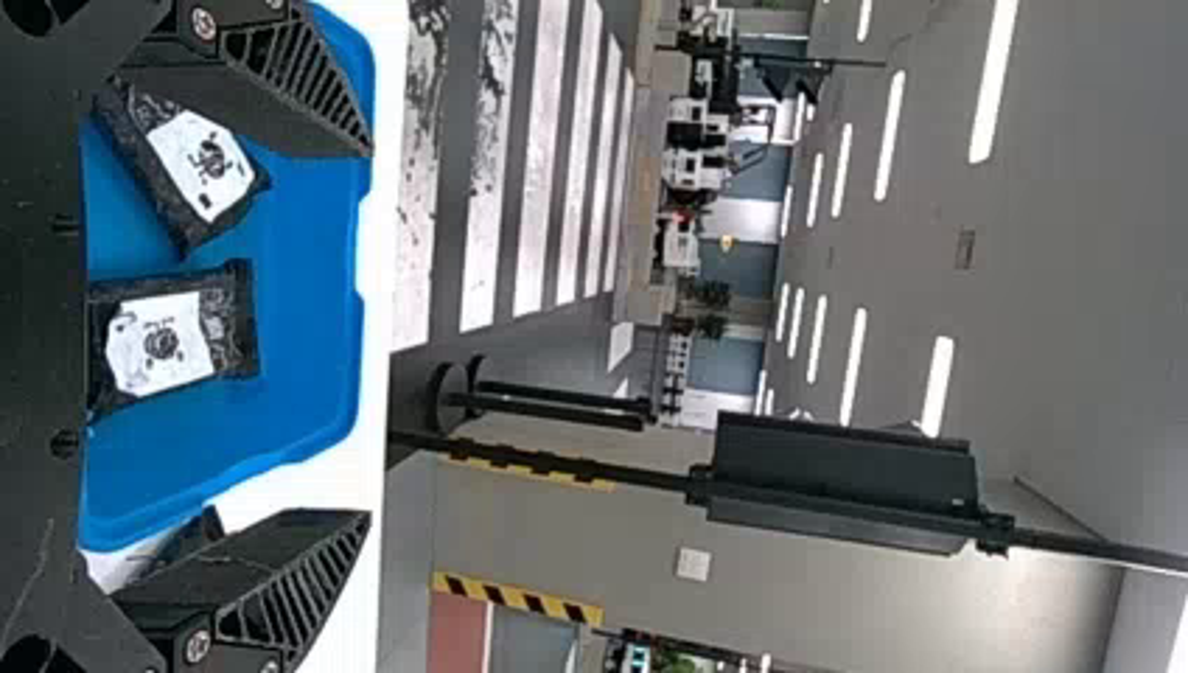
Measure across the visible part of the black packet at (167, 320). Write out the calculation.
True span ≈ 6.8 cm
Opposite edges: (161, 279), (179, 389)
Span in pixels = sqrt((179 - 161)^2 + (389 - 279)^2) = 111 px
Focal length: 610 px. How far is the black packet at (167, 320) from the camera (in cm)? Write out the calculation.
Depth = focal length * true span / span in pixels = 610 * 6.8 / 111 = 37.4 cm
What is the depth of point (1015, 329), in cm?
325.3
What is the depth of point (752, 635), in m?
2.500
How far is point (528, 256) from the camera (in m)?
3.554
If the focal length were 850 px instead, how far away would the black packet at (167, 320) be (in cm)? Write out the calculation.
Depth = focal length * true span / span in pixels = 850 * 6.8 / 111 = 52.1 cm
